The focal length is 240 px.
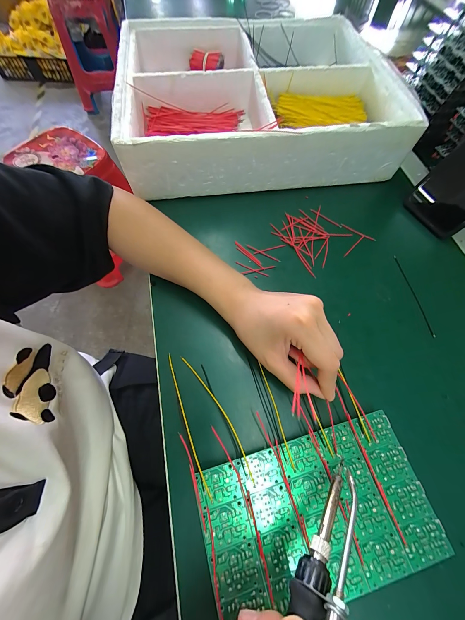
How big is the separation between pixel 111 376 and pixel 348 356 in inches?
12.67

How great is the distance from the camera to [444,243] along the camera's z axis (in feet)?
1.026

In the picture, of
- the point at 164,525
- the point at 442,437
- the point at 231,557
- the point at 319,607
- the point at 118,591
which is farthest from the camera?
the point at 164,525

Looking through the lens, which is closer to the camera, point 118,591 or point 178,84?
point 118,591

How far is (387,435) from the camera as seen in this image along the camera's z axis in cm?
20.7

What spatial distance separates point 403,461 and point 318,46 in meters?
0.634

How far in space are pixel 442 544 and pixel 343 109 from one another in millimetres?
499

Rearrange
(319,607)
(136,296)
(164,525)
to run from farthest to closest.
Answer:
(136,296) → (164,525) → (319,607)

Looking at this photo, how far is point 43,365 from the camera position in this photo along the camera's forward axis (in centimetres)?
22.0

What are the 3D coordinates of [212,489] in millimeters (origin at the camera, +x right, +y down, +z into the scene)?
(-15, 142, 188)

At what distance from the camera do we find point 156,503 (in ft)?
1.069

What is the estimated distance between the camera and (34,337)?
209 mm

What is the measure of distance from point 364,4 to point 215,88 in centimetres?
121.9

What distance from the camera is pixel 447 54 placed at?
332 millimetres

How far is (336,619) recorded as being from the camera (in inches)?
4.72

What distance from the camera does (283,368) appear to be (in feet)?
0.672

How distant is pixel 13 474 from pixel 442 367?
38.5cm

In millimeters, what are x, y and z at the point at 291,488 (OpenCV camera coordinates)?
(47, 143, 191)

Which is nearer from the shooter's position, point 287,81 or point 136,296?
point 287,81

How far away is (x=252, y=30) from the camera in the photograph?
385 mm

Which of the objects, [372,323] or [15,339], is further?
[372,323]

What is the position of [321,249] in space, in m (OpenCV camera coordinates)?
(0.113, -0.076, 0.303)

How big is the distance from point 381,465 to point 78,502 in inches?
11.48
